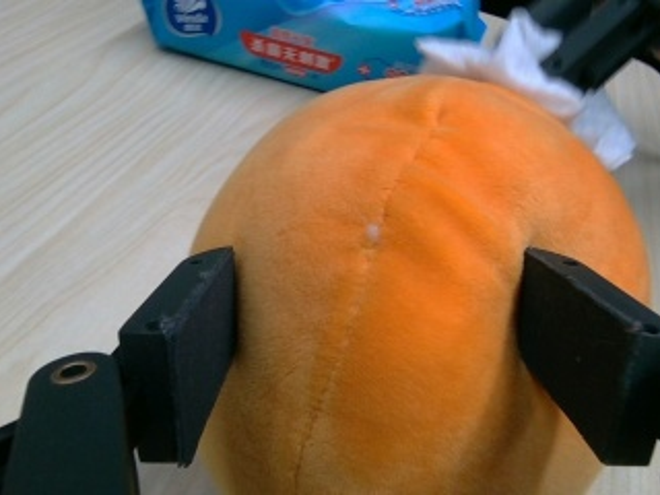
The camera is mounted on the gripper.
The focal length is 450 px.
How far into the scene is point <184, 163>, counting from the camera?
Approximately 22.5 cm.

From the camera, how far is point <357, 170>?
About 8.7 cm from the camera.

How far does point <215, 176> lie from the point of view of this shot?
22.2 cm or so.

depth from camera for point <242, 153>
Roughly 23.6 cm from the viewpoint.

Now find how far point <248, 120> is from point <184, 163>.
I'd say 5.0 cm.

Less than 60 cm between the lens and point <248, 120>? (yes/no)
Yes

